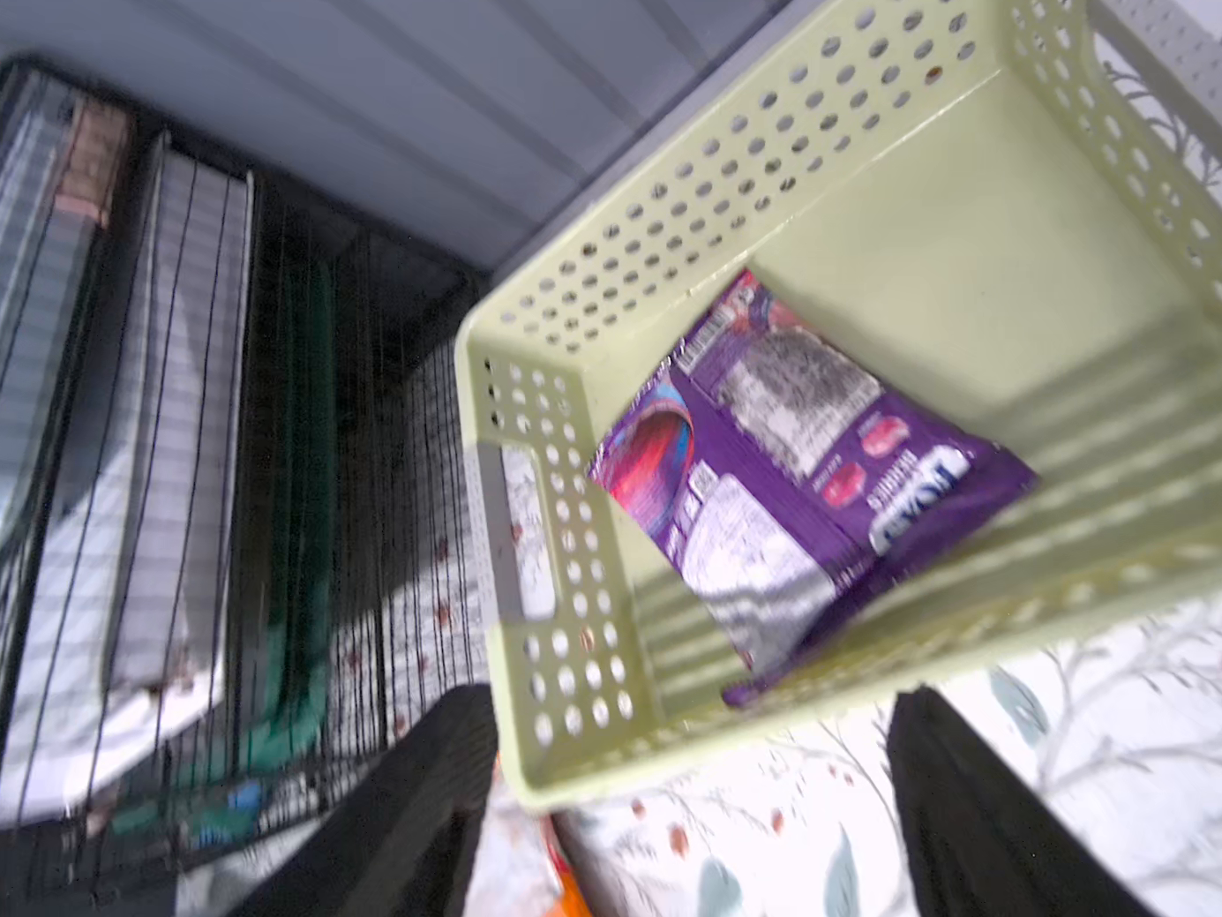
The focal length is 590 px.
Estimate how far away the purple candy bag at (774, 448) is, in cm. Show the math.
Actual span ≈ 14.5 cm
Edge pixels: (687, 334), (884, 592)
Span in pixels = √((884 - 687)² + (592 - 334)²) = 325 px
Depth = focal length × actual span / span in pixels = 590 × 14.5 / 325 = 26.3 cm
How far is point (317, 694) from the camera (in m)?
0.278
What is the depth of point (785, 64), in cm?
23.7
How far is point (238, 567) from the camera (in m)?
0.244
